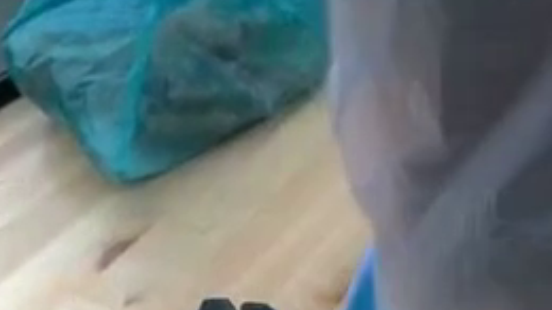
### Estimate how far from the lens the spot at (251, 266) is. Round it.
Roughly 32 cm

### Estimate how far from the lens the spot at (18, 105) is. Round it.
Roughly 53 cm

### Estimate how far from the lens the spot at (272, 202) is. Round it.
Roughly 37 cm

